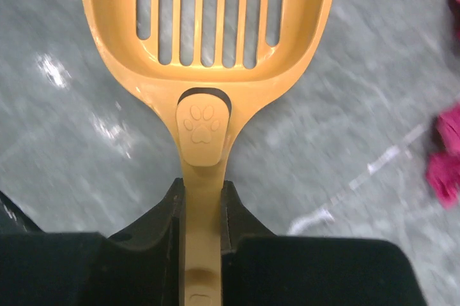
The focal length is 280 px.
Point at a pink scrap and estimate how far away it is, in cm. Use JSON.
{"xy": [455, 165], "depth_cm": 15.4}
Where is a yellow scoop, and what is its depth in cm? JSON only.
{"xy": [205, 99], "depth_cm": 10.4}
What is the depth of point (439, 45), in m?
0.158
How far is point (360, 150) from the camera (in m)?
0.165
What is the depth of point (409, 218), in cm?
17.4
